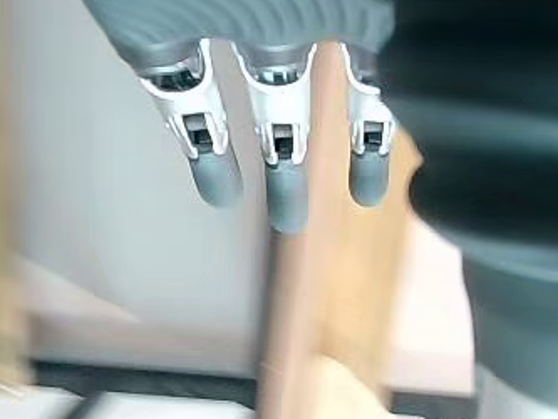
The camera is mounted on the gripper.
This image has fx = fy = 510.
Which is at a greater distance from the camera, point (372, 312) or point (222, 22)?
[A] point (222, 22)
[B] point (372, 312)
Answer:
[B]
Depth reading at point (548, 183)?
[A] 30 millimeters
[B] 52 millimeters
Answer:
[B]
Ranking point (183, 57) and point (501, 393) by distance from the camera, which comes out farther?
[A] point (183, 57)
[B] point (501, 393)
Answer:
[A]
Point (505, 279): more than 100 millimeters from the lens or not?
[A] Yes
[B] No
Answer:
[B]
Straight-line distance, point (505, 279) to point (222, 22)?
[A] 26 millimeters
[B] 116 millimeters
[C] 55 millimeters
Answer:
[C]
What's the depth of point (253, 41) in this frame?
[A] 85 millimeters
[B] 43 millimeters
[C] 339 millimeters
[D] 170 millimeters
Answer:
[A]
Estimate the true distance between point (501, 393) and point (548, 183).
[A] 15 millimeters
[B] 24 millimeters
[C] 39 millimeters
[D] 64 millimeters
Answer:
[C]
